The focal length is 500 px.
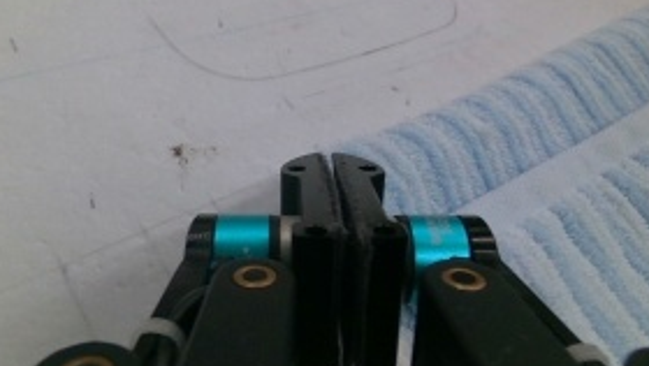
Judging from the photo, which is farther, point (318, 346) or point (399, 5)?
point (399, 5)

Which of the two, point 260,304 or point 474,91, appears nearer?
point 260,304

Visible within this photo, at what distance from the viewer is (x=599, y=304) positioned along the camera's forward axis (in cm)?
15.2

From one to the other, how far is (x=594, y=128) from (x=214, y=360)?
19.8 centimetres

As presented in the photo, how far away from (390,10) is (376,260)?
0.529ft

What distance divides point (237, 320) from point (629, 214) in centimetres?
17.0

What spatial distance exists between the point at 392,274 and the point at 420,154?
0.299 ft

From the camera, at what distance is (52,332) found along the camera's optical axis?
9.9 centimetres

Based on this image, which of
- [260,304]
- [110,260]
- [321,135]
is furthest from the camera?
[321,135]

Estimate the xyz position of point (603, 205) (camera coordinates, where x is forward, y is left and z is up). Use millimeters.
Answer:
(183, -96, -8)

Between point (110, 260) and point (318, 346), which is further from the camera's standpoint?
point (110, 260)

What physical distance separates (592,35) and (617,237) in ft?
0.372

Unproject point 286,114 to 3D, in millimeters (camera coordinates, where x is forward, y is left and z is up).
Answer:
(158, 12, 22)

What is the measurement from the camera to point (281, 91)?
0.536 feet

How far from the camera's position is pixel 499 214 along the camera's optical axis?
164 mm

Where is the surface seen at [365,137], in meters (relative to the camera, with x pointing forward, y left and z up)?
(0.164, -0.013, 0.015)

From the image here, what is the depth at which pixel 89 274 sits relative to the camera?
0.108 meters

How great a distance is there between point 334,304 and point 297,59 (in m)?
0.114

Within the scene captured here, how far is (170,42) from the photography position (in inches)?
6.20

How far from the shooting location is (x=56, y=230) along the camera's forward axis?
0.111 meters

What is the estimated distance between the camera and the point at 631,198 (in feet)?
0.622

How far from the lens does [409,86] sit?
18.9 cm

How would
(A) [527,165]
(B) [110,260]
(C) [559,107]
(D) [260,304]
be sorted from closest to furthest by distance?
1. (D) [260,304]
2. (B) [110,260]
3. (A) [527,165]
4. (C) [559,107]
